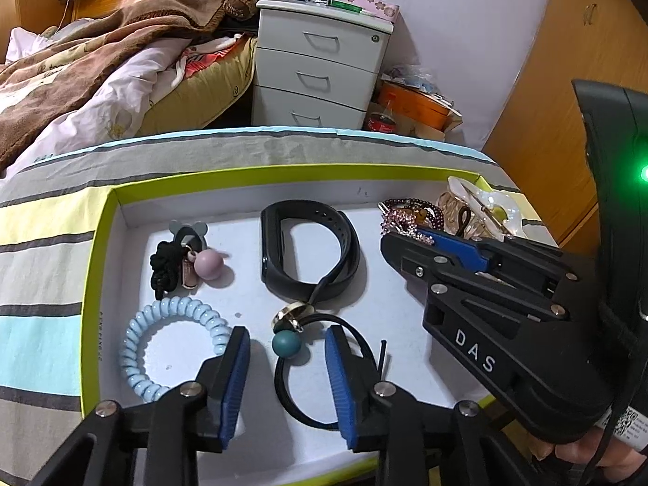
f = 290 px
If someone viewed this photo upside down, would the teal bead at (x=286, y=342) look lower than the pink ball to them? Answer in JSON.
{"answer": "no"}
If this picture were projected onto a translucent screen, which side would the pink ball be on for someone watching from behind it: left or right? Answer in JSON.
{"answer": "right"}
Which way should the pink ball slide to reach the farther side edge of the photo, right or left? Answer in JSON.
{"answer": "right"}
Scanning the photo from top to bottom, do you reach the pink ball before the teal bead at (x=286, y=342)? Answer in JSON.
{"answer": "yes"}
